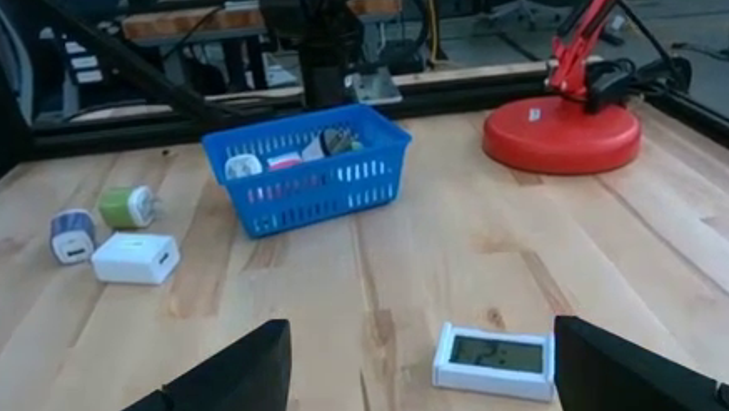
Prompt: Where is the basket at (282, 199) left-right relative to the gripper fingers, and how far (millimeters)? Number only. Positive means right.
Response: -85

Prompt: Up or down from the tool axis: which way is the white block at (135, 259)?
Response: down

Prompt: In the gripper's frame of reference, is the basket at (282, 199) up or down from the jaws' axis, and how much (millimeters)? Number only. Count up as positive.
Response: -50

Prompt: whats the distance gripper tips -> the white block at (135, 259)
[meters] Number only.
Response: 0.323

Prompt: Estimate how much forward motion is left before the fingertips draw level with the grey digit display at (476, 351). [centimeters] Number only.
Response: 15.4

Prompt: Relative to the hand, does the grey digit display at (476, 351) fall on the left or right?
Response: right

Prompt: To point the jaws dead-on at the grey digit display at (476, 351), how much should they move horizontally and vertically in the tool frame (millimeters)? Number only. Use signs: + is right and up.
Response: [39, -92]

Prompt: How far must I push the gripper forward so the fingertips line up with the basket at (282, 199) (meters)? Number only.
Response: 0.303

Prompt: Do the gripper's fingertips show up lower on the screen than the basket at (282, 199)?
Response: yes

